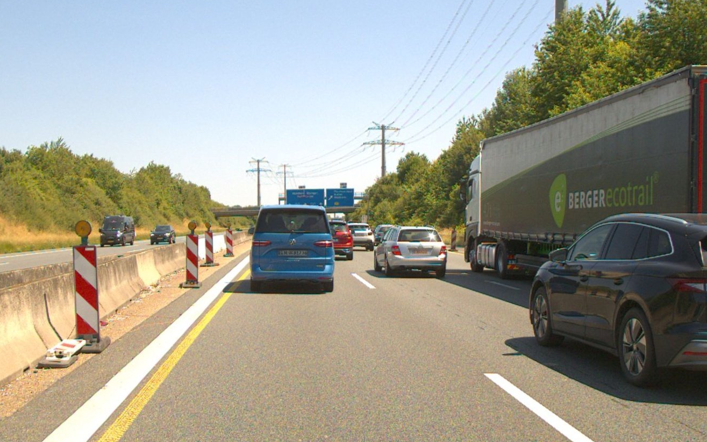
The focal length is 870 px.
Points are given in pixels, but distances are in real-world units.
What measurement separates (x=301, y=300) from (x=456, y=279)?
8.18 m

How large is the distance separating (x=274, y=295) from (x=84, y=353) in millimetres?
8503

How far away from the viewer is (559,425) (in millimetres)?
6756

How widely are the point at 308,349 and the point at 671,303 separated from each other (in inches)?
171

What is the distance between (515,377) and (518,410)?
5.23 ft

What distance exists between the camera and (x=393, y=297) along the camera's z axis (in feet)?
59.6

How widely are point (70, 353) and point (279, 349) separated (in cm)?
251

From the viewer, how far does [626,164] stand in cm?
1647

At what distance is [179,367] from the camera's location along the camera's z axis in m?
9.10

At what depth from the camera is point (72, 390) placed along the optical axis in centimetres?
774

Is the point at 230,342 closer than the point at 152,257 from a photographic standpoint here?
Yes

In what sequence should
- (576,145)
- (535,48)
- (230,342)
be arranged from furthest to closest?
(535,48) → (576,145) → (230,342)

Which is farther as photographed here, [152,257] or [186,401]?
[152,257]

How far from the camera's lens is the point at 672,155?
571 inches

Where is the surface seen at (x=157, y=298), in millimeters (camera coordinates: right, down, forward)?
(-3970, 1494, 17404)

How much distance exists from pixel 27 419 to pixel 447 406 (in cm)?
342

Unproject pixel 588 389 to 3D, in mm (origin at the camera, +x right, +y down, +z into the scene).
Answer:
(2194, 1499, 8248)

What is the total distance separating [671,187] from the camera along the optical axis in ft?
48.2

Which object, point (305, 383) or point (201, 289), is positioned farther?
point (201, 289)

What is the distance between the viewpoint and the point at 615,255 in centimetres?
932

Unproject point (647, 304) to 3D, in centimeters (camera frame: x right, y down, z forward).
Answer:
(289, 78, 874)

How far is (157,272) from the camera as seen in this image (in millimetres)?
23025

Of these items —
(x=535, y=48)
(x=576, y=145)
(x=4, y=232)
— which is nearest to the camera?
(x=576, y=145)
